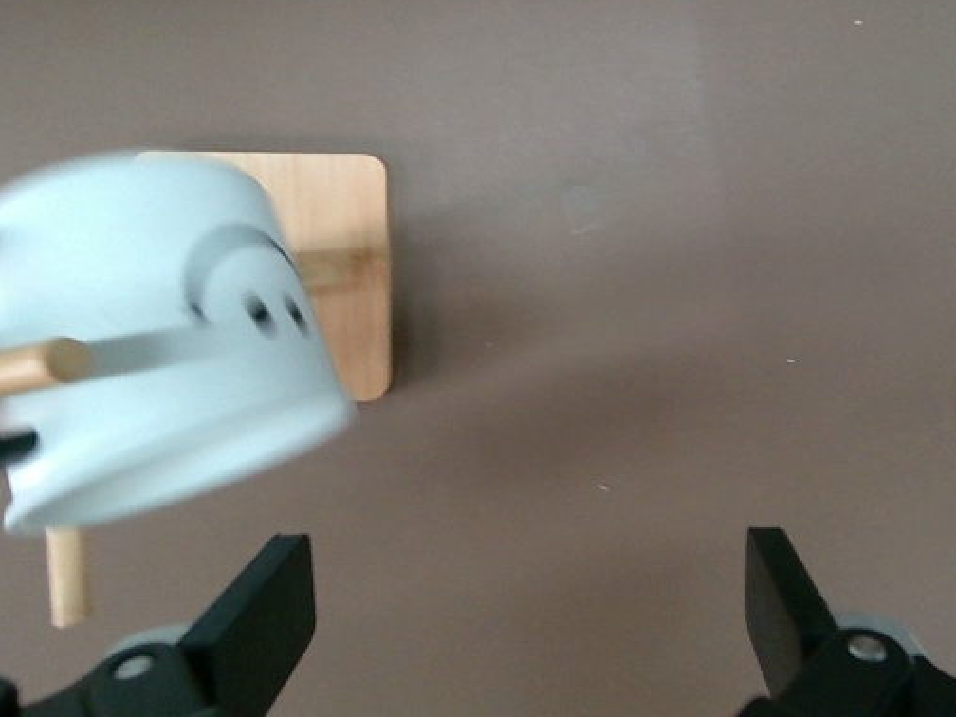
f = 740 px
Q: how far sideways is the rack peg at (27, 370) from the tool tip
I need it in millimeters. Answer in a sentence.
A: The side-to-side move that centers the gripper on the rack peg at (27, 370) is 115 millimeters to the left.
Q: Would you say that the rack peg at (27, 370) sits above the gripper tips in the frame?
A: Yes.
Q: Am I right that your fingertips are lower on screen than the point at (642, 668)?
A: No.
